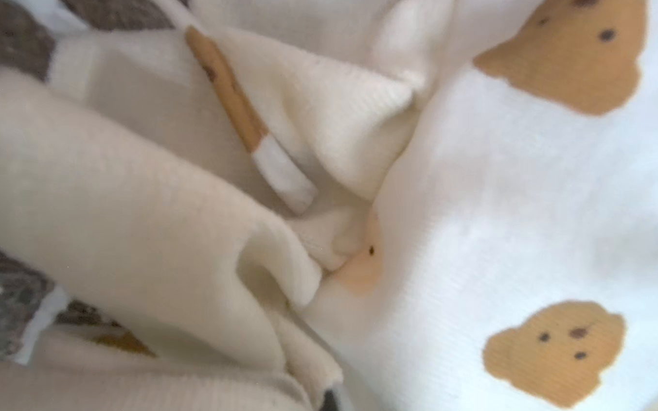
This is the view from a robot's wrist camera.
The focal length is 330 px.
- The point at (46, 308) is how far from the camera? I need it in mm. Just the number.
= 81
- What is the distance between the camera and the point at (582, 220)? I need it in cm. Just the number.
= 8.0
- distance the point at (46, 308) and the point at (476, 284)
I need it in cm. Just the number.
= 11.1
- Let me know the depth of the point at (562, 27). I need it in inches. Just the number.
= 2.9
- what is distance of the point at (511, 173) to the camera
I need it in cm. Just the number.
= 7.7
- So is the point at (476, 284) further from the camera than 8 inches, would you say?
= nope
